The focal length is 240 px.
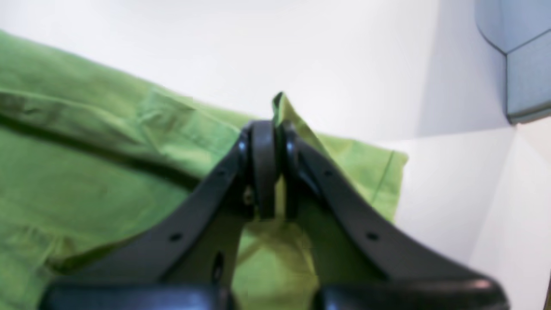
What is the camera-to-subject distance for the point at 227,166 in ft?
0.29

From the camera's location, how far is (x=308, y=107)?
0.21 metres

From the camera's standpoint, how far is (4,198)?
0.14 metres

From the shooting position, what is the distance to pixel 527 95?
0.918ft

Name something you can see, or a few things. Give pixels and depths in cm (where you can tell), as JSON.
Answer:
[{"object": "grey box", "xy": [525, 55], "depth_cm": 29.3}, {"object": "T-shirt", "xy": [130, 142]}]

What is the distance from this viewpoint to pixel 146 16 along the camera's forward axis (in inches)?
7.27

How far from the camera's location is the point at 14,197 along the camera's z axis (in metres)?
0.15

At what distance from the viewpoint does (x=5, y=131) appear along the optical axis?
0.500ft

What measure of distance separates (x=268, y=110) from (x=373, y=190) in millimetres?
117

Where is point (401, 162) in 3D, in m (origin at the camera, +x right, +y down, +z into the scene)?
(0.122, 0.007, 0.229)

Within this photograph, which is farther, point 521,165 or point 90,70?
point 521,165

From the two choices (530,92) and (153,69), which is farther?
(530,92)

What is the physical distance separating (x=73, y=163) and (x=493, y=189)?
0.40m

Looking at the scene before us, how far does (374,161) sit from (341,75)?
89 millimetres

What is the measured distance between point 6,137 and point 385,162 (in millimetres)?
289

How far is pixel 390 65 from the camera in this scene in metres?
0.25

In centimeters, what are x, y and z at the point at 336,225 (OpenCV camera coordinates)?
(1.6, 1.9, 6.4)
